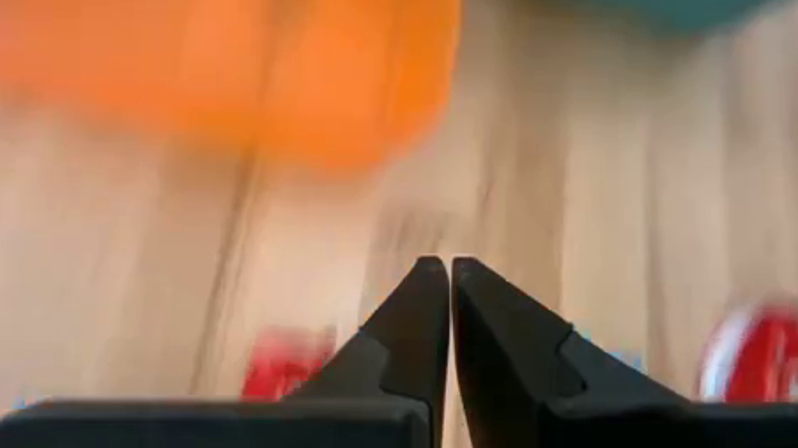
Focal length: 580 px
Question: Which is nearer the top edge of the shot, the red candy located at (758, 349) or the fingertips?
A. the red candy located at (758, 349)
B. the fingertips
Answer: B

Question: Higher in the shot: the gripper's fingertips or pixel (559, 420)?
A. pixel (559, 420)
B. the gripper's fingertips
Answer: B

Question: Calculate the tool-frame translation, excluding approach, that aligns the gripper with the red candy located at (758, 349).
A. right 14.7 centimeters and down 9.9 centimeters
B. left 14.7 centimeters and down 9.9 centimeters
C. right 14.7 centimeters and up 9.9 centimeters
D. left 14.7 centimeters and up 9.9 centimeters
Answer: A

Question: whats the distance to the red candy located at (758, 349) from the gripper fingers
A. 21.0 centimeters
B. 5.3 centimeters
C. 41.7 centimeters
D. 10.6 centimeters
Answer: A

